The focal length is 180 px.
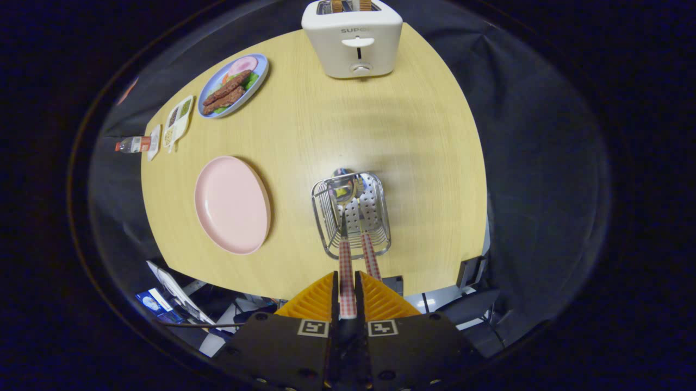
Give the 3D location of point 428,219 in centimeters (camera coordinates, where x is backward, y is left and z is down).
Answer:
(-27.4, -12.7, 3.8)

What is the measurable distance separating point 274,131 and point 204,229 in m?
0.282

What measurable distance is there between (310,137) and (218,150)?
0.699 feet

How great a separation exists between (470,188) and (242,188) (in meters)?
0.416

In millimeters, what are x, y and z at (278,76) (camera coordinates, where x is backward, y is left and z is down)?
(-246, 153, -292)

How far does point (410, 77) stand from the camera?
23.6 centimetres

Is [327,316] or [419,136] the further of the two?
[419,136]

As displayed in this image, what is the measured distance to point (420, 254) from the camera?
286 mm

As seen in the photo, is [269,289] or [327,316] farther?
[269,289]

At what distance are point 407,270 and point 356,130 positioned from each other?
298 millimetres

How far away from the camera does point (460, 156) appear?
254 mm

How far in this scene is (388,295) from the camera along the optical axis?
9.6cm

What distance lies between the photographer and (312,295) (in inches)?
3.78

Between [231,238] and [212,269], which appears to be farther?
[212,269]

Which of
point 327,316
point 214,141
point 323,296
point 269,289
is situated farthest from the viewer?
point 269,289

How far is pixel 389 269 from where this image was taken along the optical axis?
0.970 ft

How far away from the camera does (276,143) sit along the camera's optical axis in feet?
0.889

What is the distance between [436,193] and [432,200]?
0.015 metres

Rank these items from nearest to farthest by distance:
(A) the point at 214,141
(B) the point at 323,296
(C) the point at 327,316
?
(C) the point at 327,316, (B) the point at 323,296, (A) the point at 214,141

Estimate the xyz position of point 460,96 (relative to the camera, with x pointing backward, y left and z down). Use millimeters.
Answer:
(-235, -213, -235)

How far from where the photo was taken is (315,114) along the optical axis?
26.0 cm

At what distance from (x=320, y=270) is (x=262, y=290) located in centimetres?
19.7

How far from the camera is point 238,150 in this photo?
27.4cm
